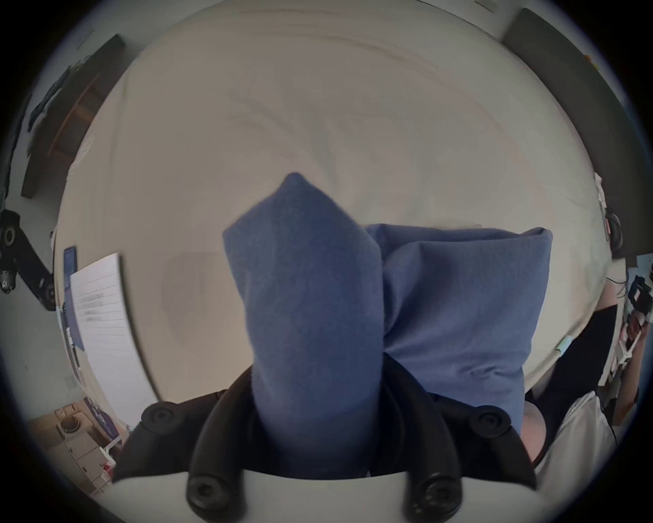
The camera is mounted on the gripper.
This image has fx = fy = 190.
Check: the surface at (411,213) nearer than 5.7 centimeters to camera?

No.

Give me the range from the camera to the surface at (341,95). (in centimetres)

13.2 centimeters.

Estimate the camera's range to the surface at (310,96). (in centimetres)

13.2 centimeters.

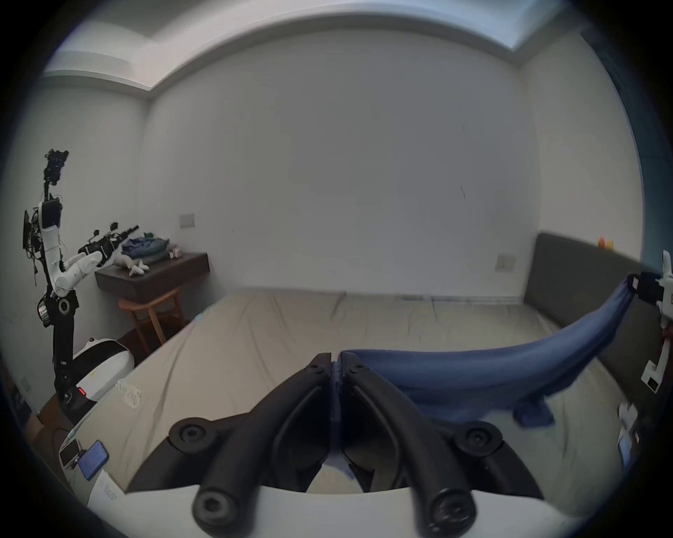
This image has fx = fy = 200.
Check: the surface at (346,277) nearer than 200 centimeters to camera?

Yes.

Give me the range from the camera to the surface at (356,199). (in centimetres)

101.3 centimeters.

Estimate the camera's range to the surface at (376,389). (in centimetres)

7.3 centimeters.

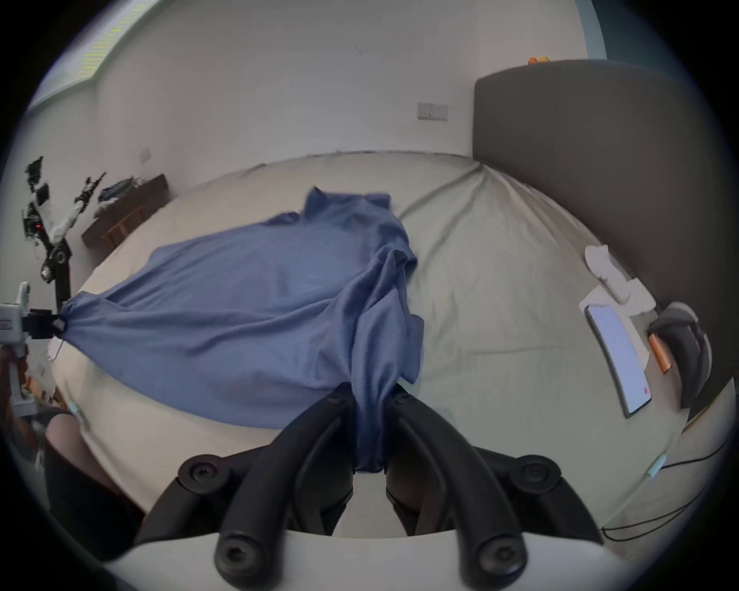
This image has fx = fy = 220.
Check: the surface at (295,195) nearer than 67 centimeters to camera?

Yes.

Give me the range from the camera to the surface at (263,373). (in centimetres)

16.9 centimeters.

Estimate the camera's range to the surface at (369,408). (in centimetres)

8.7 centimeters.

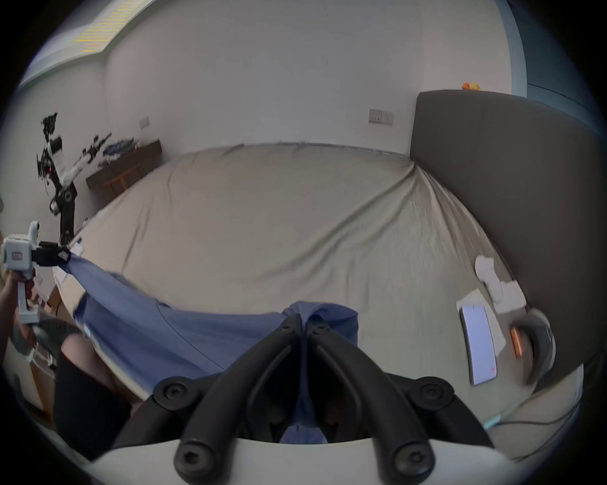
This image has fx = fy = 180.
Check: the surface at (440,233) nearer than 20 centimeters to camera?

No.

Give me the range from the camera to the surface at (442,259). (in centimetres)

35.9 centimeters.

Estimate the camera's range to the surface at (372,226). (in centimetres)

45.6 centimeters.

